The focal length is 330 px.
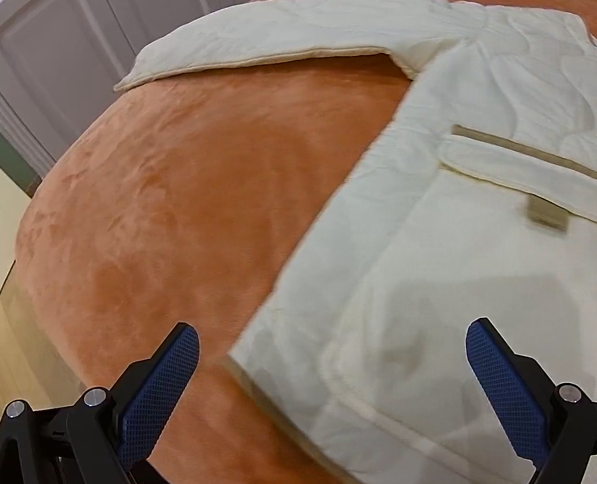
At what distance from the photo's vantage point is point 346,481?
0.377 feet

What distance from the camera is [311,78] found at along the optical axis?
282mm

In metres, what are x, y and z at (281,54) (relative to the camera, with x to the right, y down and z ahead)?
(-0.020, -0.179, 0.283)

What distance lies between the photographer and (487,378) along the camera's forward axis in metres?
0.09

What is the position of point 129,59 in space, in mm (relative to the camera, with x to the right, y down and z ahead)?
(-549, -560, 836)

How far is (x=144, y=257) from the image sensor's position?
0.696 feet

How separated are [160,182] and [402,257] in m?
0.19

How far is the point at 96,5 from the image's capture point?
638 millimetres

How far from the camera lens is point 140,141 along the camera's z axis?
0.28 metres

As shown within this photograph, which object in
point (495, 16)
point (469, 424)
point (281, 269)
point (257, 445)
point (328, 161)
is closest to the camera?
point (469, 424)

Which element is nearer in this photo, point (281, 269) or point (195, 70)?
point (281, 269)

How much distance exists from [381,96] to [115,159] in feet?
0.83

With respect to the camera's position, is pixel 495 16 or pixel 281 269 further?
pixel 495 16

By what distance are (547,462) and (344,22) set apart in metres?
0.38

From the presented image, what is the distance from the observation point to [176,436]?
5.90 inches

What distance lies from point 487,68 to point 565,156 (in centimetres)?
10.8

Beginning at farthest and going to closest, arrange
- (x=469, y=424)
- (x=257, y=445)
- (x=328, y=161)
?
1. (x=328, y=161)
2. (x=257, y=445)
3. (x=469, y=424)

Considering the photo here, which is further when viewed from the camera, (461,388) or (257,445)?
(257,445)

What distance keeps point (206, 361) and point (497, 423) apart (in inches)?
5.80

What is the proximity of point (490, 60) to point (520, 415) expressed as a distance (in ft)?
0.96

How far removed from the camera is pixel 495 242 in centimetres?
15.2

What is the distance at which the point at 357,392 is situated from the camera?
0.14 meters

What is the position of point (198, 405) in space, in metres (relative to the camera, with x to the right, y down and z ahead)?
(-0.055, 0.087, 0.156)
